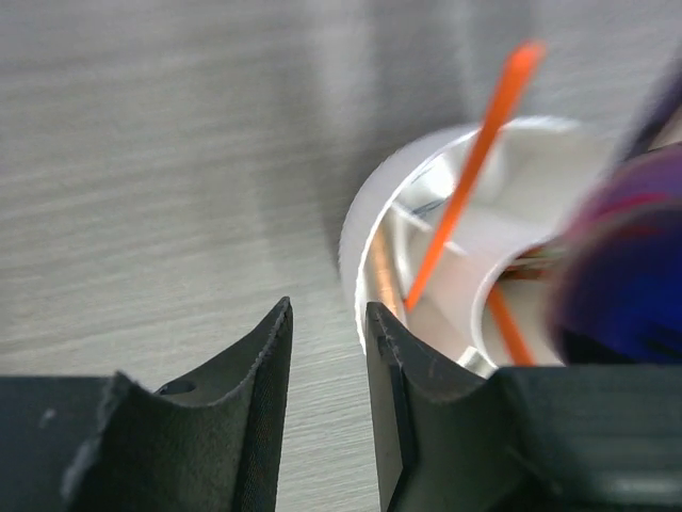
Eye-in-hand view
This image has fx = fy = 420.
What is the depth value of the spot at pixel (200,140) (m)? Digits only.
Answer:
0.243
What is the direct line distance between the spot at pixel (67,188) and the spot at pixel (350,171) (m)? Digits only.
Answer:
0.166
What's the straight distance from the spot at pixel (78,100) over to the spot at pixel (342,64) (m)? Digits only.
Answer:
0.150
Tell me the distance from the viewpoint to the spot at pixel (350,171). Answer in m. Digits only.
Answer:
0.258
Compute the depth of the spot at pixel (78,100) in camera coordinates. Answer in m. Digits only.
Answer:
0.230
How far away from the viewer does the spot at pixel (342,64) sit (m)? Digits only.
Answer:
0.242
